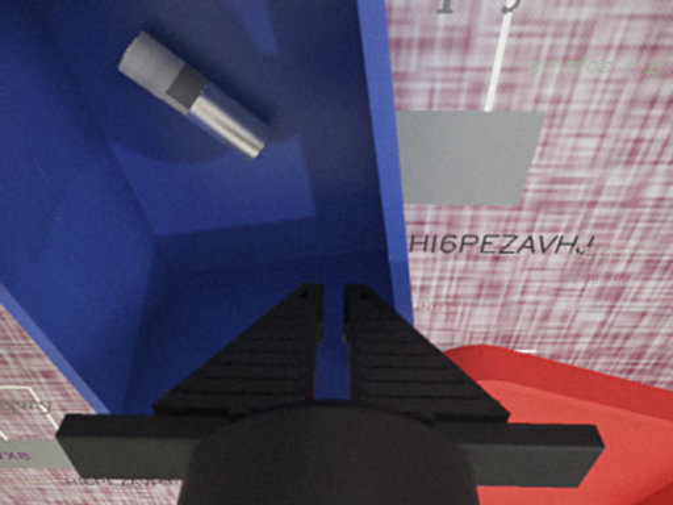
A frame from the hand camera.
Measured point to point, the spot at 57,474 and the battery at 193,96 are thirty-four centimetres apart.
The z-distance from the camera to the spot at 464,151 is nineteen centimetres.
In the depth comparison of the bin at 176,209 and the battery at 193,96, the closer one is the battery.
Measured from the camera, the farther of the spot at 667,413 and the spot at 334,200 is the spot at 667,413.
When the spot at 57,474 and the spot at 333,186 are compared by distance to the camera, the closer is the spot at 333,186.
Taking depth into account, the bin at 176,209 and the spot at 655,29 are eighteen centimetres apart.
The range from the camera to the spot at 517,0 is fifteen centimetres.
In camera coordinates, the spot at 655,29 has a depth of sixteen centimetres.
